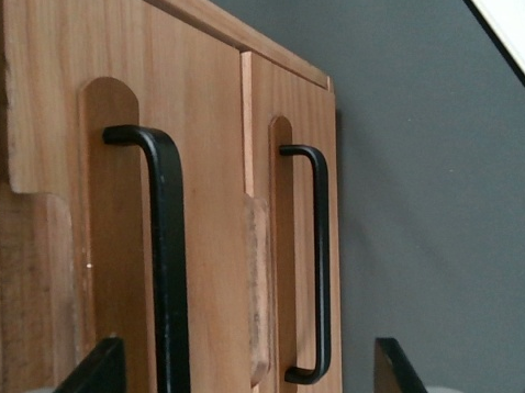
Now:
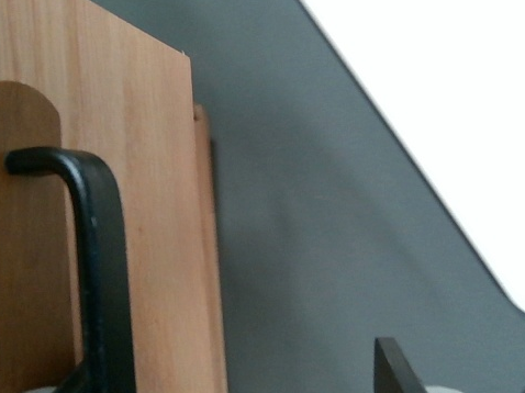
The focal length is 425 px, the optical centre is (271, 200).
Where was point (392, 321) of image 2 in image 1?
out of view
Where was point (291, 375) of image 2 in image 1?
[409, 348]
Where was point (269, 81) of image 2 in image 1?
[403, 52]
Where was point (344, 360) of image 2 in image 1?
[468, 337]
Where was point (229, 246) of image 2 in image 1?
[349, 217]
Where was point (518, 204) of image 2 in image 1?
out of view
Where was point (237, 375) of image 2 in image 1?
[351, 344]
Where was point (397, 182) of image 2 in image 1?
out of view
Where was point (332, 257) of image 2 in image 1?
[462, 233]
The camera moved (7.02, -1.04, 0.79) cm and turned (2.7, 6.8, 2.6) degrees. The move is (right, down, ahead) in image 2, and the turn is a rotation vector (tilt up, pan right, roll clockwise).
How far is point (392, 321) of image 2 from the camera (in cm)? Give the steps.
Match in image 1: out of view, so can't triangulate
Depth by eye: about 35.9 cm
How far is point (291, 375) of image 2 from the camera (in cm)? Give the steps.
Match in image 1: (409, 348)
Lens distortion: small
Corrected for the turn = (409, 348) rotated by (-2.7, -6.8, -2.6) degrees = (364, 360)
Parallax in x = 364 - 291 = 73 px
Pixels from centre = 364 - 271 = 93 px
Depth = (focal length * move right - pixels from centre * move ahead) / parallax = (425 * 7.02 - 93 * 0.79) / 73 = (2983.5 - 73.47) / 73 = 2910.03 / 73 = 39.9 cm
